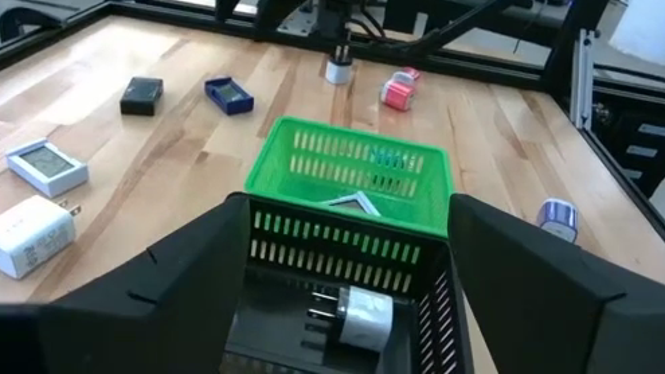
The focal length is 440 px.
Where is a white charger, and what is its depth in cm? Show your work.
Pixel: (28, 233)
Edge pixels: (12, 208), (47, 257)
Size in pixels = √((47 - 12)² + (257 - 208)²) = 60 px
True size ≈ 4.1 cm
Depth = focal length × true size / size in pixels = 440 × 4.1 / 60 = 30.1 cm
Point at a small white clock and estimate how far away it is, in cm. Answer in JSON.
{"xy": [49, 170], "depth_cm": 35.1}
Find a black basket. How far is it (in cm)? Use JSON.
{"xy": [321, 252], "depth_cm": 29.8}
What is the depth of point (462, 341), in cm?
22.1
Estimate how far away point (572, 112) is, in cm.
60.9
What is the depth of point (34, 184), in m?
0.347
